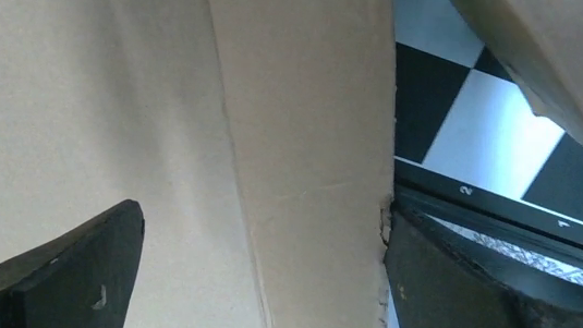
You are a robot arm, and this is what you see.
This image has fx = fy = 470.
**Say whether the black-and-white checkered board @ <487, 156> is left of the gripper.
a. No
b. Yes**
a

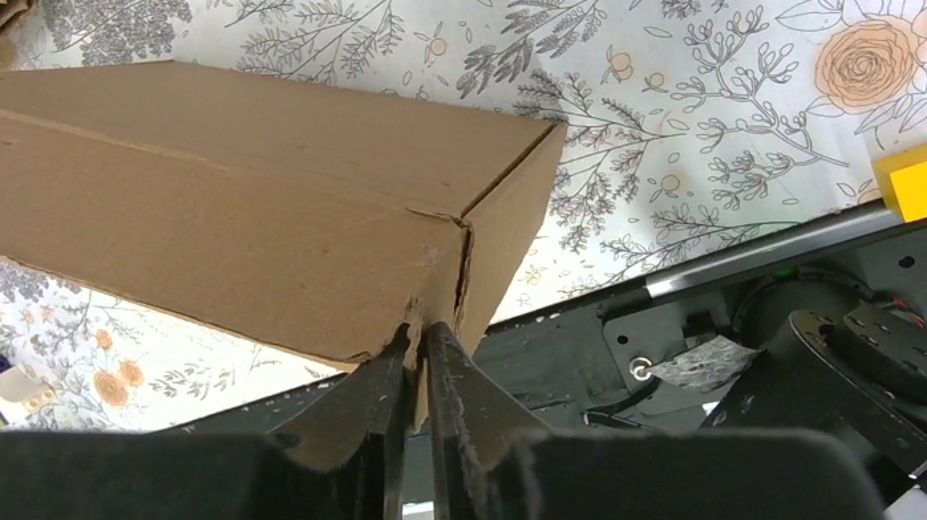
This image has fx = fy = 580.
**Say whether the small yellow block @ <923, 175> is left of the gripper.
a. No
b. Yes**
a

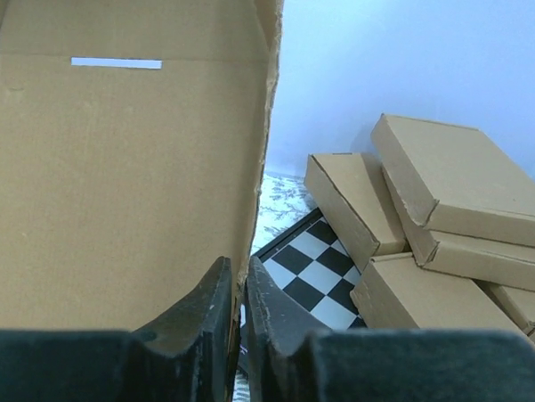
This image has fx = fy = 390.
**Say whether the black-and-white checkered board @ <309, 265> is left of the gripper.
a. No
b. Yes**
a

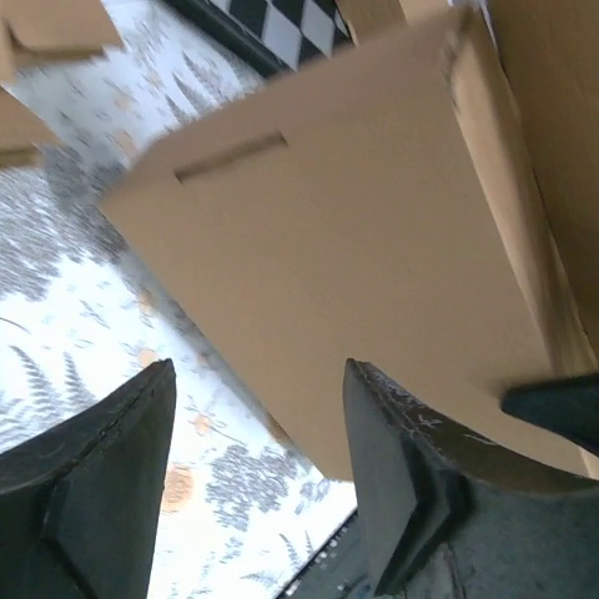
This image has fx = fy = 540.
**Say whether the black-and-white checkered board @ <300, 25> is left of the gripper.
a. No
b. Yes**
a

